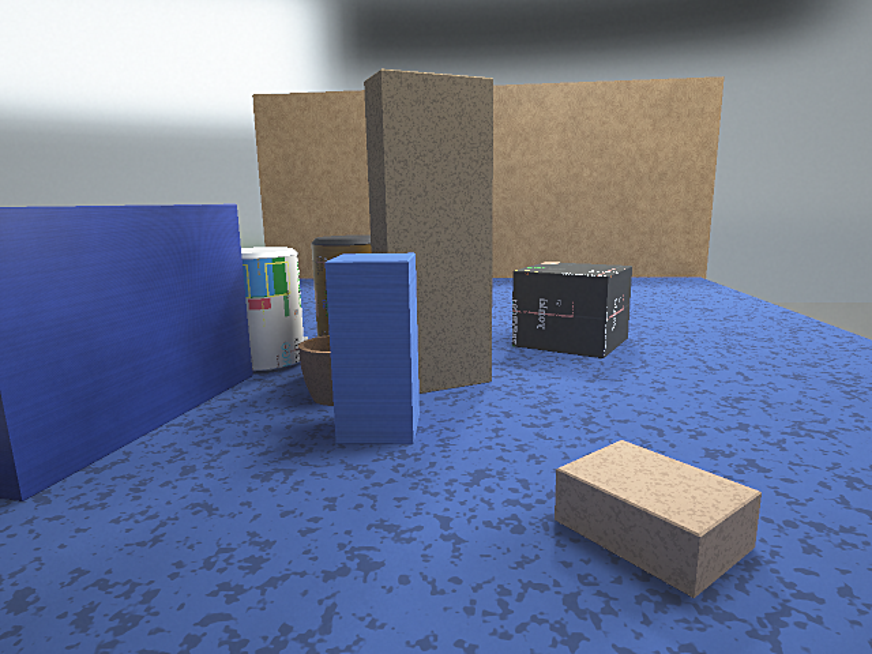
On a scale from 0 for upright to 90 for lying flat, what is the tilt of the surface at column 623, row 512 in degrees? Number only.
0
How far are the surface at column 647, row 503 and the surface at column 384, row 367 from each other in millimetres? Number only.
172
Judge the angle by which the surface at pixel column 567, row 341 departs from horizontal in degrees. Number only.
90
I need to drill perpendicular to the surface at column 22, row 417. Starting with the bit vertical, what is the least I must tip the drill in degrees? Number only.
90
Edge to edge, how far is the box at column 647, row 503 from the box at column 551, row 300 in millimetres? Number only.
254
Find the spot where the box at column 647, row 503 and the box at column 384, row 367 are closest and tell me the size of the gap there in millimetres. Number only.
114
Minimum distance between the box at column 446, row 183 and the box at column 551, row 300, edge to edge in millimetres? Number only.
94
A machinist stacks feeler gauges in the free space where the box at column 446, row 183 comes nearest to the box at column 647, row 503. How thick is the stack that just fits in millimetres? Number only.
185
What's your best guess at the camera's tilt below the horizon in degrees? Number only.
13
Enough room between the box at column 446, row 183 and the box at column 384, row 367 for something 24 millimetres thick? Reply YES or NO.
YES
